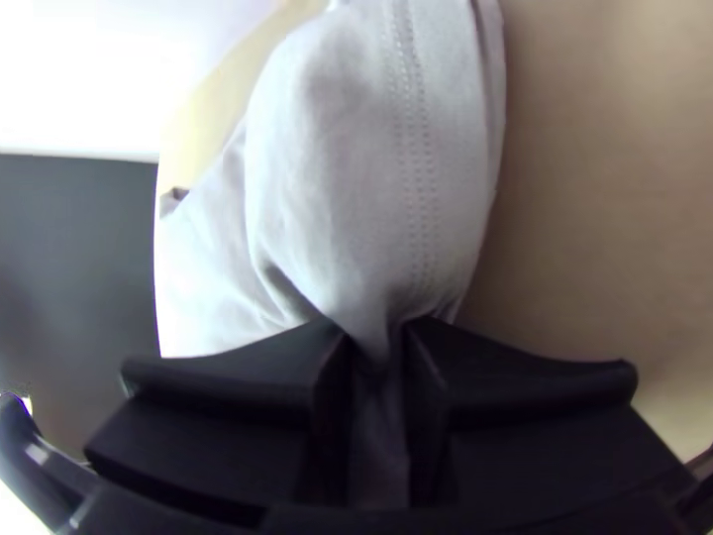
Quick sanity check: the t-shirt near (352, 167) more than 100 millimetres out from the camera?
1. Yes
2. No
2. No
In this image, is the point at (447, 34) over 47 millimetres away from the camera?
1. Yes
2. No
1. Yes
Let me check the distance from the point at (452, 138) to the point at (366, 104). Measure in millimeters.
22 millimetres
